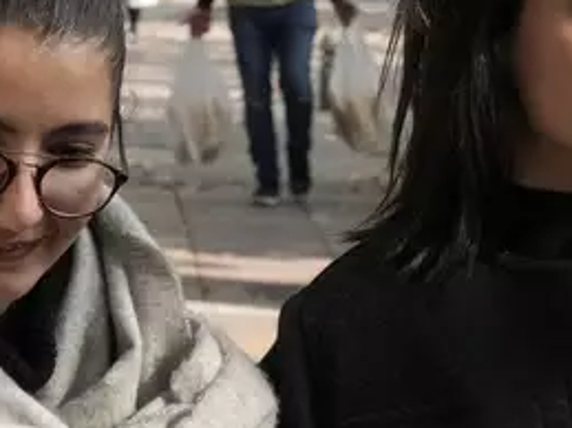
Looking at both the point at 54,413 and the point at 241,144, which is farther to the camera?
the point at 241,144

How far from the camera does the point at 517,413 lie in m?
2.71

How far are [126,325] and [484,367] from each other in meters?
0.38

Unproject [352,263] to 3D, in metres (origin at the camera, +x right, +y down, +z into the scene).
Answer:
(0.07, 0.05, 2.83)

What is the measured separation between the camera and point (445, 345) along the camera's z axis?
2.75m

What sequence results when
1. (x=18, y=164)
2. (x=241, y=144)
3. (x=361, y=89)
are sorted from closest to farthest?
(x=18, y=164)
(x=361, y=89)
(x=241, y=144)

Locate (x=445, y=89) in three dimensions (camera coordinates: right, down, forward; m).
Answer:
(0.17, -0.13, 2.82)

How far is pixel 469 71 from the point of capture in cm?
279

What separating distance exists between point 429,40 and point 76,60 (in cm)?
47

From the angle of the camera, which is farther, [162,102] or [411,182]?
[162,102]

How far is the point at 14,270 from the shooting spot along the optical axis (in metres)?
2.53

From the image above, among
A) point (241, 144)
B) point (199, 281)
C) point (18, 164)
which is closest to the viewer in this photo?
point (18, 164)

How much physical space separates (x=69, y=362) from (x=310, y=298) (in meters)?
0.32

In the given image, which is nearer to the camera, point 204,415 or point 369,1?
point 204,415

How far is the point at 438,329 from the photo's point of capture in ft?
9.03

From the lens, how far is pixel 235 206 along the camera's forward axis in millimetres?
13459

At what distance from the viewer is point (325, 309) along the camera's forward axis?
110 inches

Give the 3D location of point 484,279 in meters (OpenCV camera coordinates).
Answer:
(0.21, 0.07, 2.77)

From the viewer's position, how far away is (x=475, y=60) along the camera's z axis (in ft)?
9.14

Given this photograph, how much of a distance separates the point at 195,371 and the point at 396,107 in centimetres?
52

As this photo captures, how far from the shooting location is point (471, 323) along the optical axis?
2.75 m

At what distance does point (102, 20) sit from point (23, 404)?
390 millimetres

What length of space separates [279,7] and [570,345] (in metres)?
10.1
